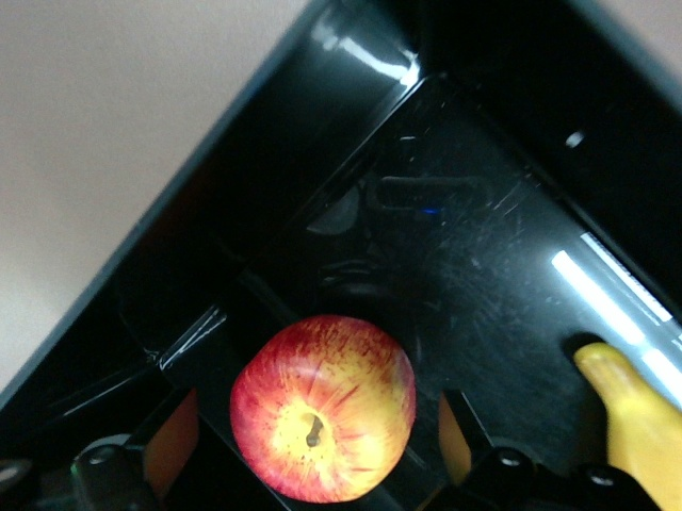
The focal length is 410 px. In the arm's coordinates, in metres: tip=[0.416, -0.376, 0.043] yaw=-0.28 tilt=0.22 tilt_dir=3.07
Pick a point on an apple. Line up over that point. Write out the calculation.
Apple: pixel (323, 408)
Going straight down, the gripper lands at: (318, 416)
Error right in the picture ~ 0.008 m
Error up in the picture ~ 0.014 m
Picture right, in the arm's axes = (cos(yaw), sin(yaw)) = (cos(-0.28), sin(-0.28)) = (0.961, -0.276)
Picture up, in the arm's axes = (-sin(yaw), cos(yaw)) = (0.276, 0.961)
Move = error right * picture right + error up * picture up = 0.008 * (0.961, -0.276) + 0.014 * (0.276, 0.961) = (0.012, 0.011) m
Target = tip + move = (0.416, -0.376) + (0.012, 0.011) = (0.428, -0.365) m
Length of the move = sqrt(0.012**2 + 0.011**2) = 0.016 m
Lined up before moving (within 0.02 m)? 0.016 < 0.02, so yes
